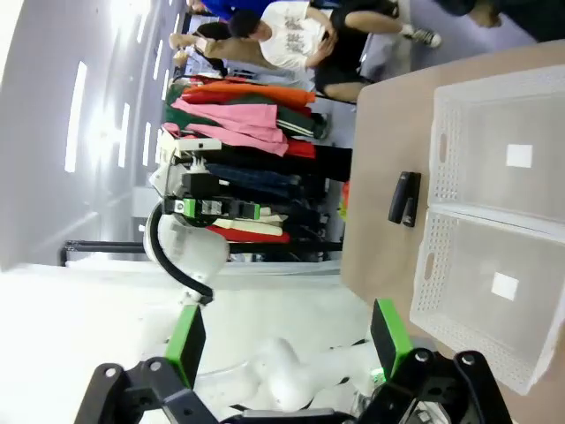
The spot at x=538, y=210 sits 36.5 centimeters from the camera.
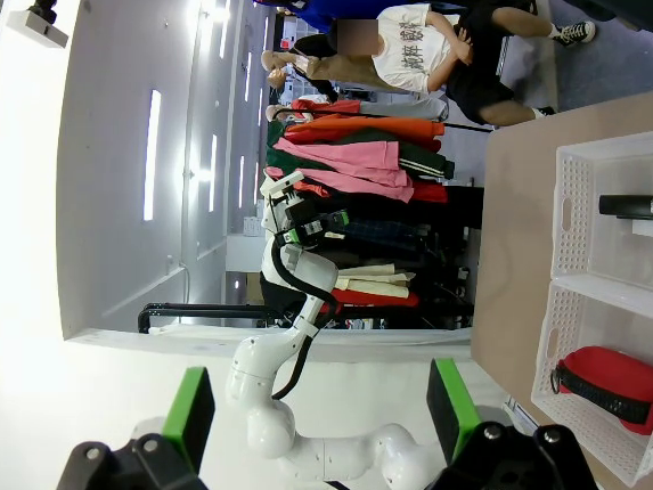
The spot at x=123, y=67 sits 228.5 centimeters from the camera.
